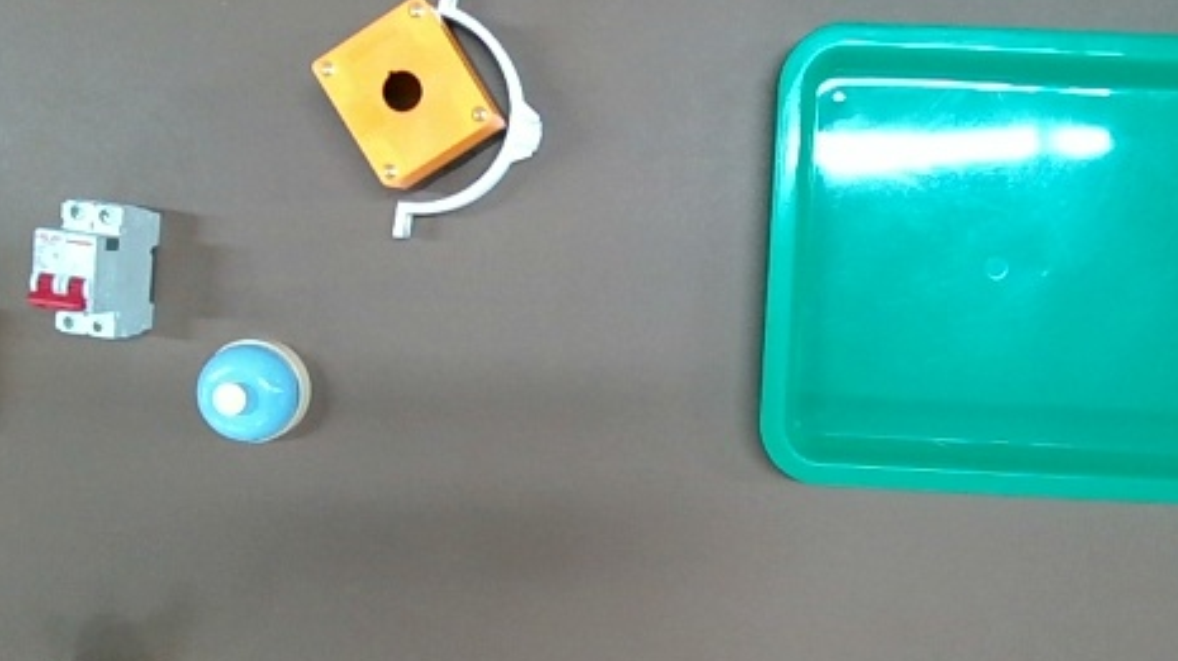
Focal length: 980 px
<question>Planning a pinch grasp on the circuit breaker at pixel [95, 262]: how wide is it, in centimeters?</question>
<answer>Just about 6.6 centimeters.</answer>
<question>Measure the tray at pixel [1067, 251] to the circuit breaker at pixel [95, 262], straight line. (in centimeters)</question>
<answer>The distance is about 55.7 centimeters.</answer>
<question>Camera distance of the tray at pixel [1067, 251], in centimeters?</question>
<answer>I'd say 57.8 centimeters.</answer>
